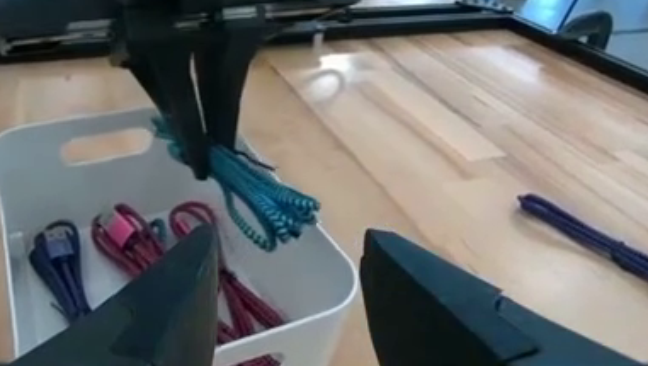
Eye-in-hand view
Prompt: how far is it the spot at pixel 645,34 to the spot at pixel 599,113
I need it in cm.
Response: 359.7cm

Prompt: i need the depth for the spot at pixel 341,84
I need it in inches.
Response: 23.7in

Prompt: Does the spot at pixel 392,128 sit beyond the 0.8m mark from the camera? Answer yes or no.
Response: No

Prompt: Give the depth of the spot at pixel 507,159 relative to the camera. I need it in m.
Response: 0.505m

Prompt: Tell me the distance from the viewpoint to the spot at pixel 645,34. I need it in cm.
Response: 367.2cm

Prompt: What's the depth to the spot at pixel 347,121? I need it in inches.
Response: 20.9in

